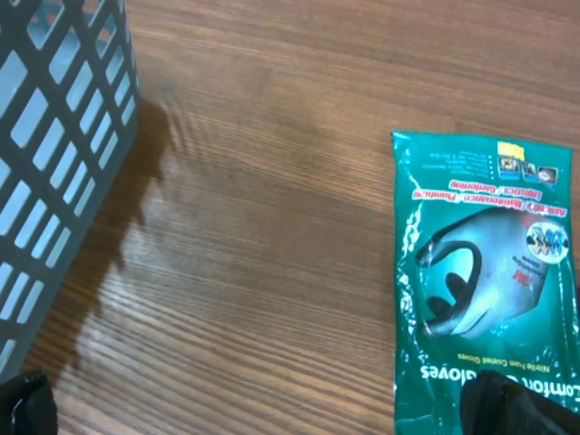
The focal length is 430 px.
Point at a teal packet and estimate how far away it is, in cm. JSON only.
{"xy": [486, 286], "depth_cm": 29.8}
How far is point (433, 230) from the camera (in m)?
0.310
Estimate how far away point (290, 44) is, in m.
0.386
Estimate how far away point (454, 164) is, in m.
0.325
